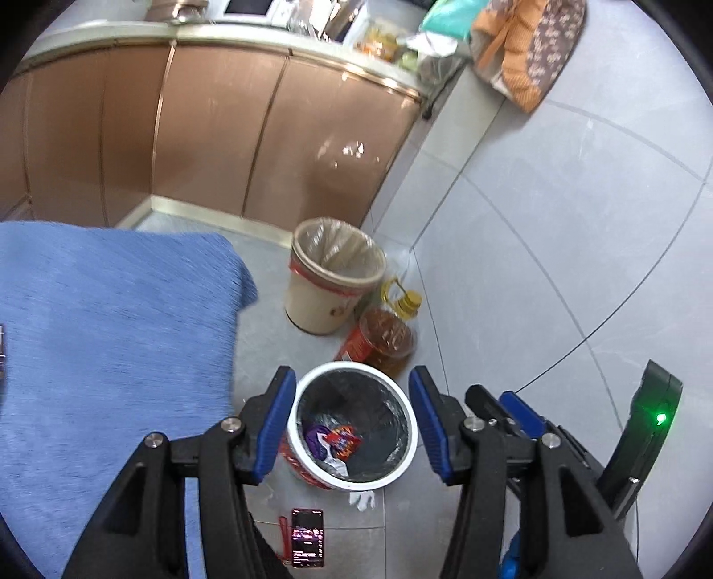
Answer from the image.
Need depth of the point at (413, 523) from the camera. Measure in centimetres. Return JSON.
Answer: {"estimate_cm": 43.7}
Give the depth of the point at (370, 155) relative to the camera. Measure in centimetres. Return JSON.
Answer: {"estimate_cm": 81.1}
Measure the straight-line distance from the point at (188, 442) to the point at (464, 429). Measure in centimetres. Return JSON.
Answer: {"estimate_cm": 8.8}
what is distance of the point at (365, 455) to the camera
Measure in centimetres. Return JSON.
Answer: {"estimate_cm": 50.8}
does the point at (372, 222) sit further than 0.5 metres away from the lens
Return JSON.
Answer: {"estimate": true}
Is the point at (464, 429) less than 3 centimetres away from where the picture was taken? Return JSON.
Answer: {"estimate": false}
